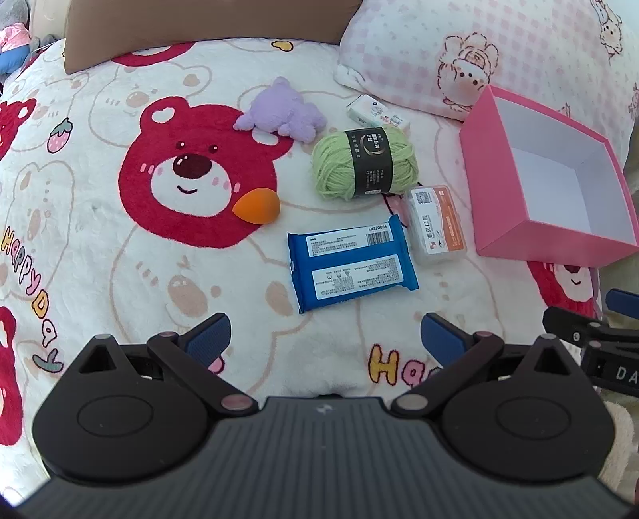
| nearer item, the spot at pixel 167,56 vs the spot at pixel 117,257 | the spot at pixel 117,257 |
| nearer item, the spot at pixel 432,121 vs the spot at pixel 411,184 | the spot at pixel 411,184 |
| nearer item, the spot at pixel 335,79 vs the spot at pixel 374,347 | the spot at pixel 374,347 |
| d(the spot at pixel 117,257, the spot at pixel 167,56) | 38cm |
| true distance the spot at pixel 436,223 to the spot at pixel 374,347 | 15cm |
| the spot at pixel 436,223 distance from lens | 32cm |
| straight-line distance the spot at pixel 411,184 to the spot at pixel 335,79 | 22cm |
